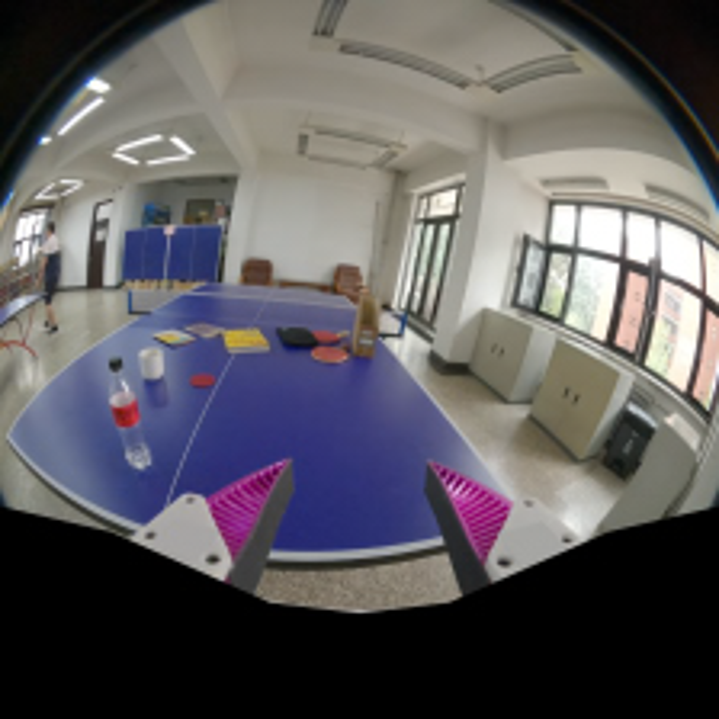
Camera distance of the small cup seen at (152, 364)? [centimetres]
72.5
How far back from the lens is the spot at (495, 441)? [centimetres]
218.0
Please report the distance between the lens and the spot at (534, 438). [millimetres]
2256
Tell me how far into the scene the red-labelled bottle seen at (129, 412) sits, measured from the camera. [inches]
14.8
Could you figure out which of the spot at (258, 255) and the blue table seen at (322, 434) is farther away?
spot at (258, 255)
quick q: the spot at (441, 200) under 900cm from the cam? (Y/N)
Y
